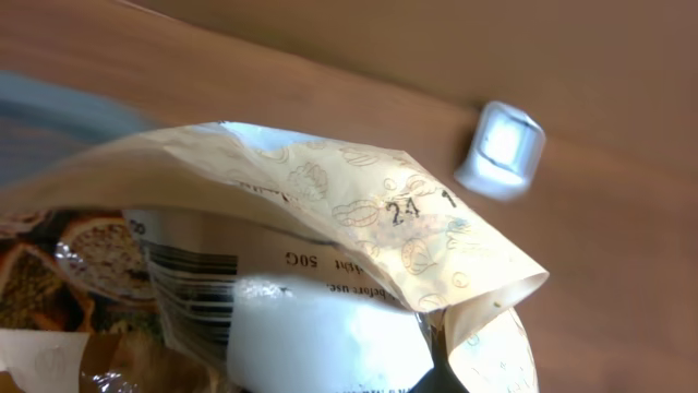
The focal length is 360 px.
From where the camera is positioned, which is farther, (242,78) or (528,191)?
(528,191)

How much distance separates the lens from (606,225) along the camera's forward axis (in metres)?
0.671

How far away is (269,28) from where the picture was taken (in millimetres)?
571

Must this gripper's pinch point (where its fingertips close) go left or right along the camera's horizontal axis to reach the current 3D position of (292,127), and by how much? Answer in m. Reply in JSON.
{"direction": "left", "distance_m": 0.092}

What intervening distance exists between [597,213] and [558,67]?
1.013 feet

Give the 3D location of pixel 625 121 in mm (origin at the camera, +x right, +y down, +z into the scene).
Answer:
(482, -134, 615)

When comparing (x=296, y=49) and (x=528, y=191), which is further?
(x=528, y=191)

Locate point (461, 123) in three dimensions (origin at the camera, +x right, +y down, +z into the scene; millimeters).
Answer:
(202, -136, 647)

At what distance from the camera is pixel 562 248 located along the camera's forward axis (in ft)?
2.071

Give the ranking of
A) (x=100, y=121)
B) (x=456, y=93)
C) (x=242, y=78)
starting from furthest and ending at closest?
(x=456, y=93), (x=242, y=78), (x=100, y=121)

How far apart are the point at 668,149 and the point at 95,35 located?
3.292 ft

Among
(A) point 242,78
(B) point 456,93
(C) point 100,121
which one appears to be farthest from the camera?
(B) point 456,93

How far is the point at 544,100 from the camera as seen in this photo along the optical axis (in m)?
0.607

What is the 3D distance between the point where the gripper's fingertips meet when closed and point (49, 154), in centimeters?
54.9

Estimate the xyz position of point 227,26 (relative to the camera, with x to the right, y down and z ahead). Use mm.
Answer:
(-202, -280, 575)

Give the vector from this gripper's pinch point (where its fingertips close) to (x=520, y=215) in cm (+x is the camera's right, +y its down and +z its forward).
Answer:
(30.2, -0.3, 53.2)

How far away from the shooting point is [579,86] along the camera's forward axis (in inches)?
22.14

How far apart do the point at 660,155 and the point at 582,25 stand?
403 mm

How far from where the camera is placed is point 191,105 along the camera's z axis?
0.531 metres

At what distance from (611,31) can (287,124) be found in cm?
46.6

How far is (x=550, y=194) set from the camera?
655 mm

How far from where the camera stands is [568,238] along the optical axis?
0.640m

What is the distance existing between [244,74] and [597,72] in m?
0.543

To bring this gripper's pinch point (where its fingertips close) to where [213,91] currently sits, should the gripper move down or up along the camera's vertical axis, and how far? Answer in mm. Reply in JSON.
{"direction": "up", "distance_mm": 199}

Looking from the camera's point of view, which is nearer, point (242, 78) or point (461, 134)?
point (242, 78)

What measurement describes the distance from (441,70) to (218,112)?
364 millimetres

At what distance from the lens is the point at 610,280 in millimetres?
639
